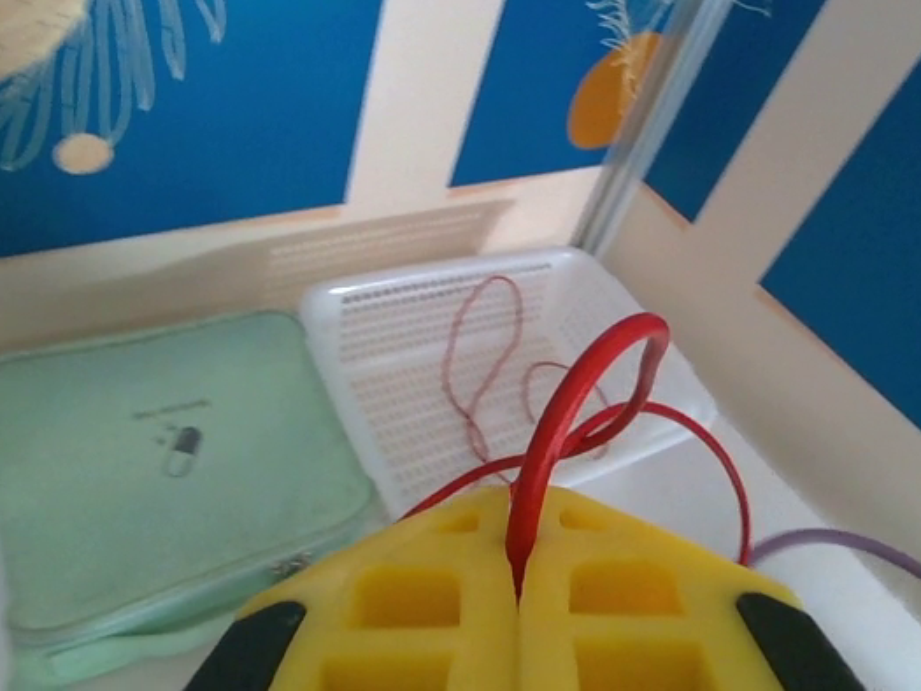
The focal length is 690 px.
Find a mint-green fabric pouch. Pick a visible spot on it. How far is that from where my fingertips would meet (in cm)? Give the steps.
Where the fingertips would meet: pixel (521, 525), depth ≈ 9.4 cm
Mint-green fabric pouch: pixel (171, 470), depth ≈ 48.2 cm
Forward = object depth - fingertip depth = 48.2 - 9.4 = 38.8 cm
Right of the fingertips ≈ -24.0 cm
Down from the fingertips ≈ 10.7 cm
Total distance = sqrt(forward^2 + right^2 + down^2) = sqrt(38.8^2 + (-24.0)^2 + 10.7^2) = 46.9 cm
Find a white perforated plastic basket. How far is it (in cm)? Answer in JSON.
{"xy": [378, 327], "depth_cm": 69.6}
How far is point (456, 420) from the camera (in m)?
0.689
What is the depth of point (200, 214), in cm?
60.3
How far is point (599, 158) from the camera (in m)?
0.909
